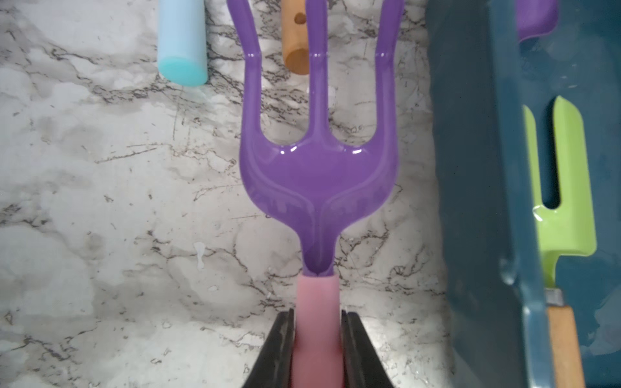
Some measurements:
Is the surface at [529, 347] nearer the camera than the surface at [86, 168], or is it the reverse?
surface at [529, 347]
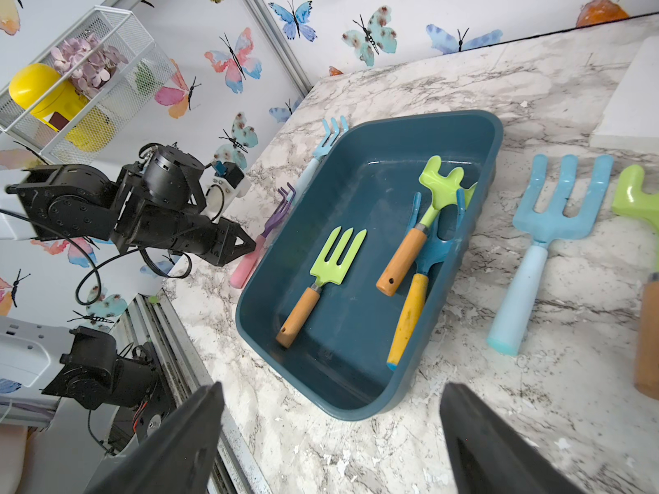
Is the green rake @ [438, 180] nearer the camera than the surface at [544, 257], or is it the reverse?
surface at [544, 257]
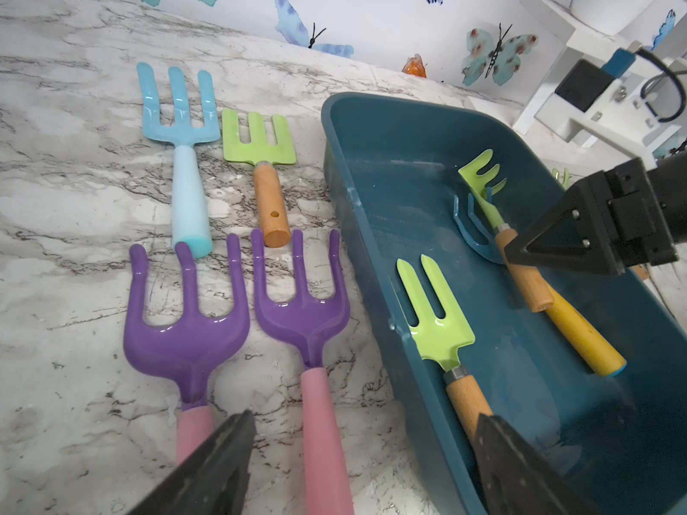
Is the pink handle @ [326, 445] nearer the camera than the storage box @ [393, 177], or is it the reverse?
pink handle
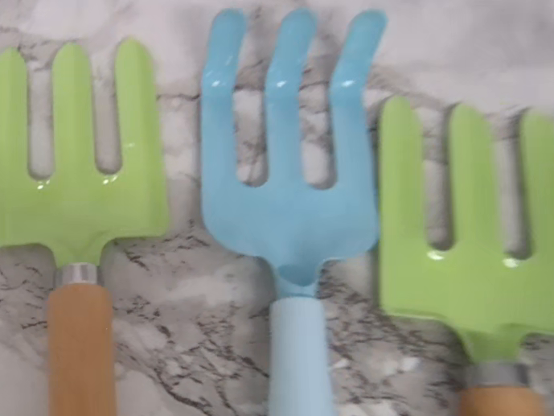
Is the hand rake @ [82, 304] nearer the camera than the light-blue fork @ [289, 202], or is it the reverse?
hand rake
